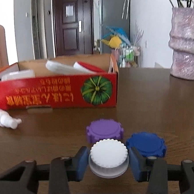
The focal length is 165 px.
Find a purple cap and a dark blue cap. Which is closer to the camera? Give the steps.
Purple cap: at (104, 130), depth ≈ 23.0 cm
Dark blue cap: at (145, 143), depth ≈ 20.1 cm
Compare the depths: 20.1 < 23.0
Closer: dark blue cap
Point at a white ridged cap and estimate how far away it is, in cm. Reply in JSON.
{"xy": [108, 156], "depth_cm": 12.7}
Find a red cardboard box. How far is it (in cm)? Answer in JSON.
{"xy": [55, 96], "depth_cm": 30.7}
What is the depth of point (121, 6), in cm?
252.1
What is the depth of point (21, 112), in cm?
30.8
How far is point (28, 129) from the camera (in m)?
0.258
